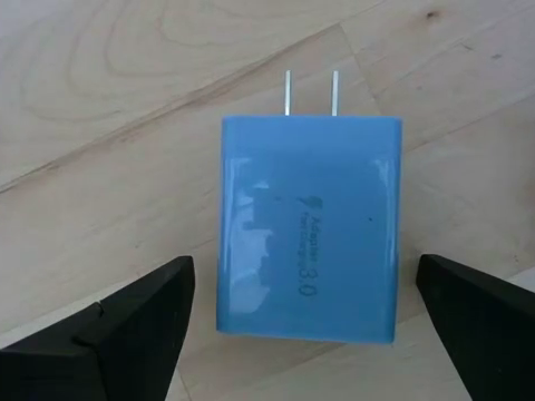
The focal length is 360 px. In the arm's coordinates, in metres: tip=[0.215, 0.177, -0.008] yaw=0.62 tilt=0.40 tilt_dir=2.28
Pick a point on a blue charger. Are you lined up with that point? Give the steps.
Blue charger: at (309, 221)
Spot straight below the gripper: (306, 267)
Gap right in the picture ≈ -0.001 m
Gap up in the picture ≈ 0.014 m
Picture right, in the arm's axes = (cos(yaw), sin(yaw)) = (cos(0.62), sin(0.62)) = (0.814, 0.581)
Picture up, in the arm's axes = (-sin(yaw), cos(yaw)) = (-0.581, 0.814)
Move = gap right * picture right + gap up * picture up = -0.001 * (0.814, 0.581) + 0.014 * (-0.581, 0.814) = (-0.009, 0.011) m
Target = tip + move = (0.215, 0.177) + (-0.009, 0.011) = (0.206, 0.188) m
Distance to move = sqrt((-0.009)^2 + 0.011^2) = 0.014 m
Lined up (within 0.02 m)? 0.014 < 0.02, so yes
